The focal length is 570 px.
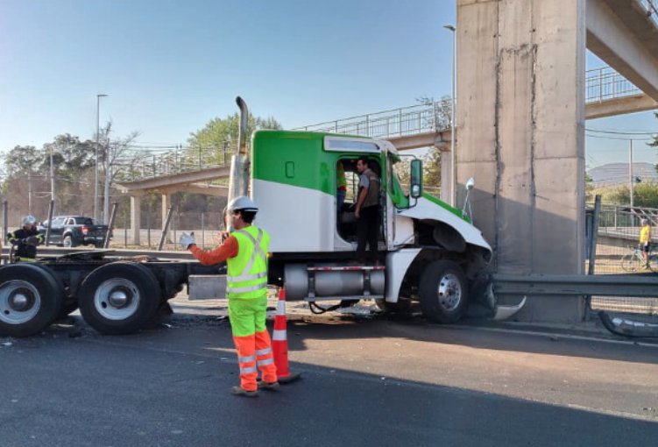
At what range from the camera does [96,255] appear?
8617 millimetres

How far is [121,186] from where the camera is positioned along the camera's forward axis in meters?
41.2

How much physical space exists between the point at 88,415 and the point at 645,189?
65.7 meters

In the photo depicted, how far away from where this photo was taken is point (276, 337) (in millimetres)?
5641

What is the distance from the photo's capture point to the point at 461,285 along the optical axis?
8.90 meters

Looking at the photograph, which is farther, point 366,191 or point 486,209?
point 486,209

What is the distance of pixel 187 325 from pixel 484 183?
566cm

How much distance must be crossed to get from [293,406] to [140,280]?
3.86 metres

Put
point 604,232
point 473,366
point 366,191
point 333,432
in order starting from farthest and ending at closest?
1. point 604,232
2. point 366,191
3. point 473,366
4. point 333,432

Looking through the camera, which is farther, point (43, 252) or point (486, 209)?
point (43, 252)

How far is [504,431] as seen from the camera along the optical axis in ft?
14.2

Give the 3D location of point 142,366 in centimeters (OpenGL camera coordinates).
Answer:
(-203, -156, -616)

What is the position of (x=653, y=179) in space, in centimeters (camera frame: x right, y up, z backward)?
(3784, 516, -6606)

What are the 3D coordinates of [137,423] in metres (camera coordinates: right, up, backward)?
(-1.48, -1.55, -4.39)

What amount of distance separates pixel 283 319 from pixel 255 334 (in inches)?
20.9

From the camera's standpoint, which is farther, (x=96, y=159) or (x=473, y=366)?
(x=96, y=159)

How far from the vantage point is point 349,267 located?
8.34 metres

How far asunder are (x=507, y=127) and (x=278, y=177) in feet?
14.4

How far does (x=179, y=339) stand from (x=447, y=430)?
14.5 feet

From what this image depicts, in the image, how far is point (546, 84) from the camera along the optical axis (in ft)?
31.5

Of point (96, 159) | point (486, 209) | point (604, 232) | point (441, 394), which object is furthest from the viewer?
point (96, 159)

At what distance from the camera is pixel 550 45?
376 inches

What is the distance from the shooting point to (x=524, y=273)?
970 centimetres
